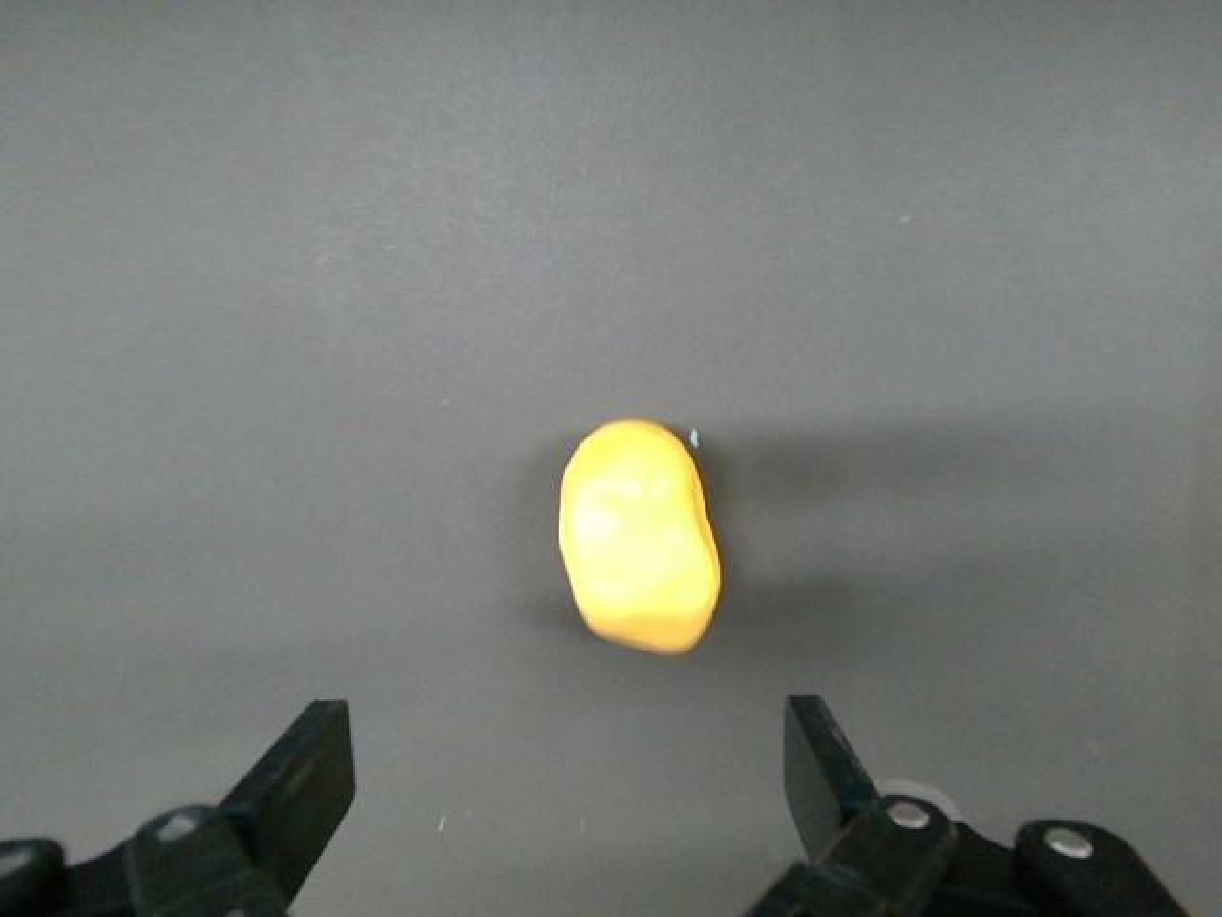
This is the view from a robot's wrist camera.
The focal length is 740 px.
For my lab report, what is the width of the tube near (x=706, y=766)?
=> I don't see any tube in this image.
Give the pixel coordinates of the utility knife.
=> I can't spot any utility knife.
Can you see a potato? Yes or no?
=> Yes.
